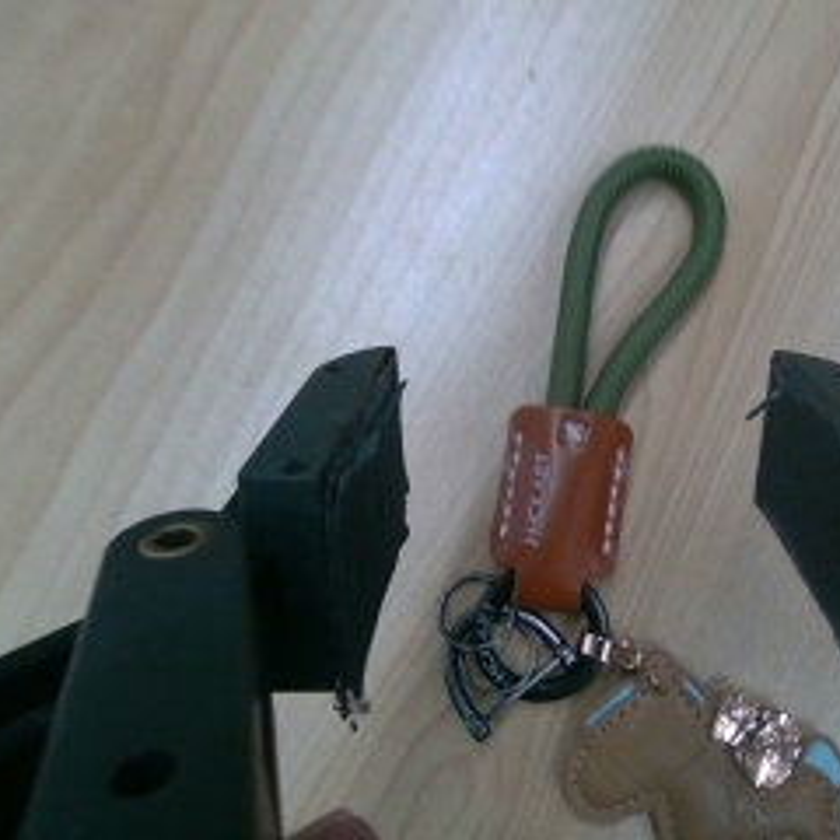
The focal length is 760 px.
Question: Tell me the distance from the viewpoint to the orange-red tag at pixel x=568, y=446. (Unit: millimetres) Spell it out.
Answer: One hundred fifty-six millimetres

Question: How wide does the hand have to open to take the orange-red tag at pixel x=568, y=446 in millimetres? Spell it out.
Answer: Twenty-five millimetres

Question: What length does the orange-red tag at pixel x=568, y=446 have in millimetres? Spell it out.
Answer: Forty millimetres

